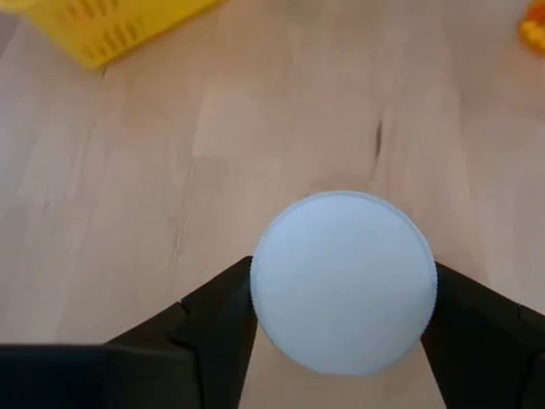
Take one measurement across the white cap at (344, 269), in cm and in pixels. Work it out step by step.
Real size: about 4.0 cm
Edges: (344, 192), (344, 374)
Size in the image = 374 - 192 = 182 px
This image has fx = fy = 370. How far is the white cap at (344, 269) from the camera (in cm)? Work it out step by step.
Depth = focal length * real size / size in the image = 370 * 4.0 / 182 = 8.1 cm
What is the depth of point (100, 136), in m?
0.200
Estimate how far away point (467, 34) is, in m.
0.210
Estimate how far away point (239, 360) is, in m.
0.086
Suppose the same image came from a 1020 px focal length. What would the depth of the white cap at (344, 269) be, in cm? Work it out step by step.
Depth = focal length * real size / size in the image = 1020 * 4.0 / 182 = 22.4 cm
